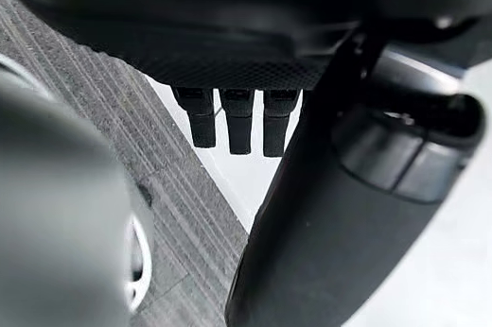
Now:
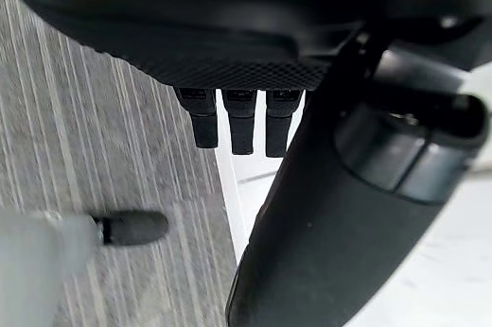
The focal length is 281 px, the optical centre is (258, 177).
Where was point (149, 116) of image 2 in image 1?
[87, 99]
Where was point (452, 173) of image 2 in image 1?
on the gripper
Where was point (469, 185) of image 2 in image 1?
hidden
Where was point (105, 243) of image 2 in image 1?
hidden
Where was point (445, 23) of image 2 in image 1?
on the gripper
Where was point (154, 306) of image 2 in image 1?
[171, 276]
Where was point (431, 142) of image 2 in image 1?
on the gripper
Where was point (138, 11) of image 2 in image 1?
on the gripper
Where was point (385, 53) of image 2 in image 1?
on the gripper
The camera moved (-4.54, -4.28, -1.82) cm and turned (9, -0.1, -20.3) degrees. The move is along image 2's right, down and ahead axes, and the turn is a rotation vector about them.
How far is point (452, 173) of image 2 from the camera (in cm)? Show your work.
Match in image 1: it moves with the camera, so can't triangulate
Estimated depth ≈ 4.7 cm
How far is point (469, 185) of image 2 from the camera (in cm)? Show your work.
Match in image 1: hidden, so can't triangulate
Estimated depth ≈ 17.4 cm
